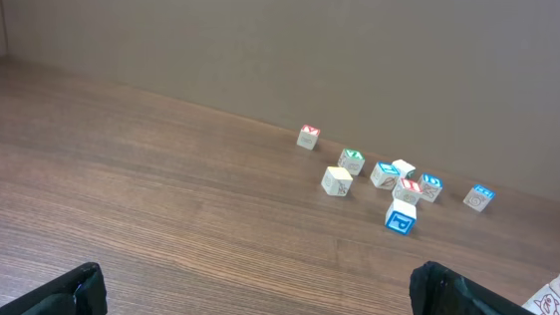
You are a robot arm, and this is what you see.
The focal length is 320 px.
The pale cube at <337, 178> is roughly 3.8 cm across.
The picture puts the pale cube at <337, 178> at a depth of 45.4 cm.
